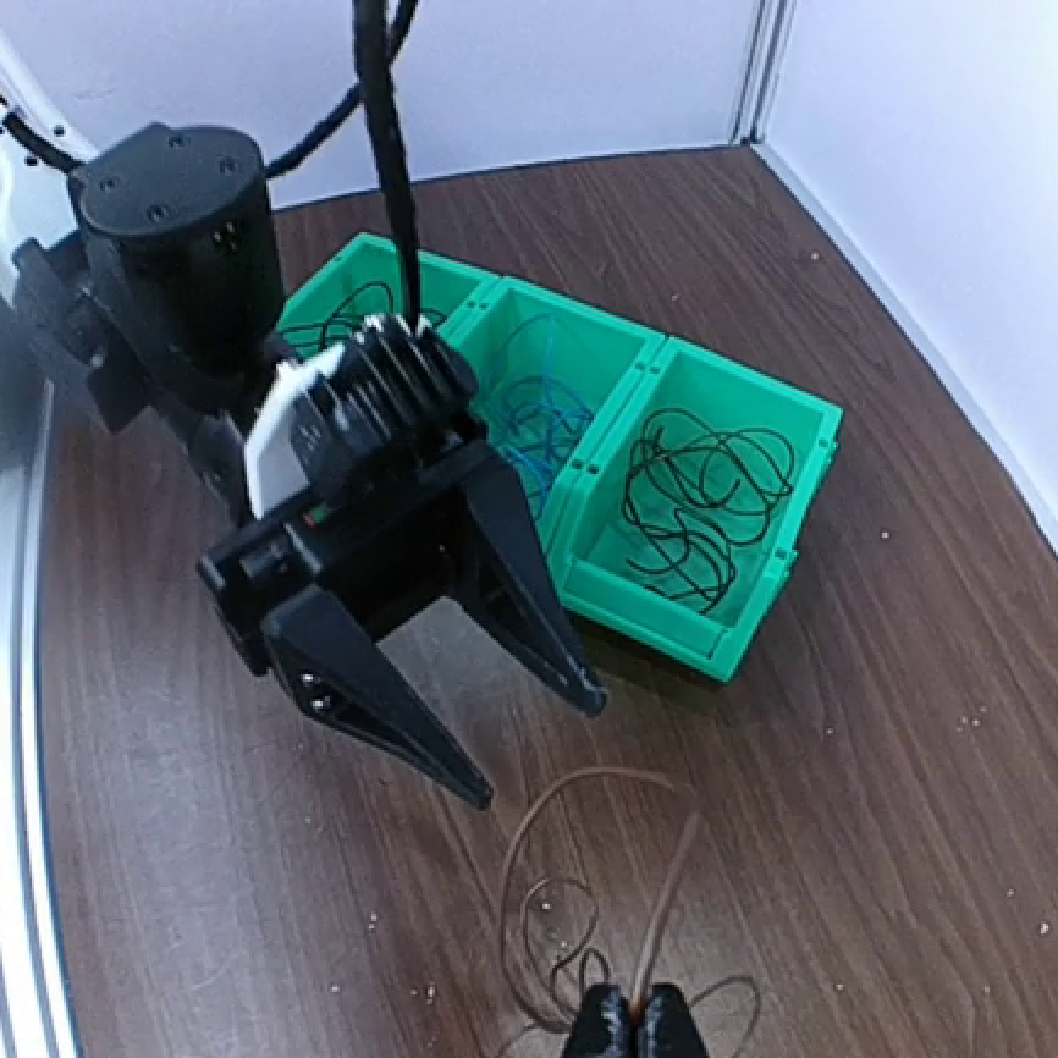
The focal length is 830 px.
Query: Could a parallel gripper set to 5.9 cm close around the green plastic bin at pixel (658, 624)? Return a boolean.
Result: false
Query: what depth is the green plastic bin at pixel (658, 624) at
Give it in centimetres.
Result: 46 cm
